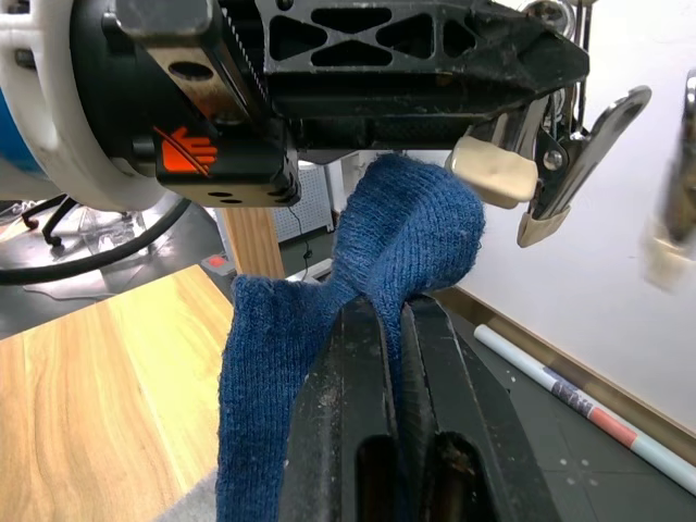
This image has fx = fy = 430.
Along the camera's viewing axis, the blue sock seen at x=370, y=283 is 0.100 m out.
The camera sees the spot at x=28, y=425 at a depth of 0.319 m.
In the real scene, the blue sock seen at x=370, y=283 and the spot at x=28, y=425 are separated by 0.346 m, point to point.
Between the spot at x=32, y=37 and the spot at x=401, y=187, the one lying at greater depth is the spot at x=401, y=187.
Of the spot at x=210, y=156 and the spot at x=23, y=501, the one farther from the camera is the spot at x=23, y=501.
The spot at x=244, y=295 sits 0.106 m from the camera.
